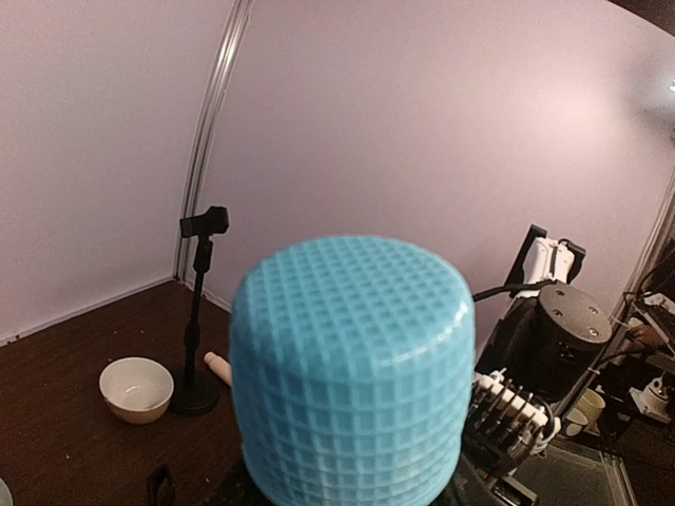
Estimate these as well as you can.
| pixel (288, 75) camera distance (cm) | 71.8 |
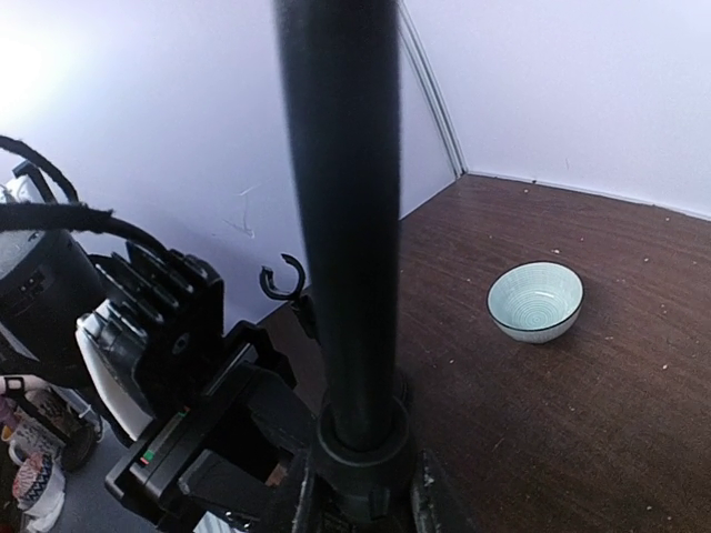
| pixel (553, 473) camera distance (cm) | 27.3 |
